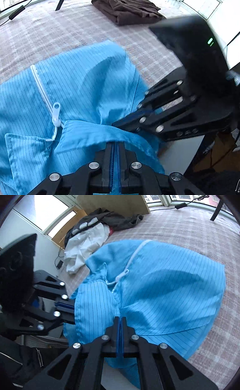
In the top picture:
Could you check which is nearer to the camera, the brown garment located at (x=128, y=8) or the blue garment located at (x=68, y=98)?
the blue garment
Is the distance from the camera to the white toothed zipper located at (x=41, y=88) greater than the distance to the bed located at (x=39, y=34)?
nope
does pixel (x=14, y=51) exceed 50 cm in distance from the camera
nope
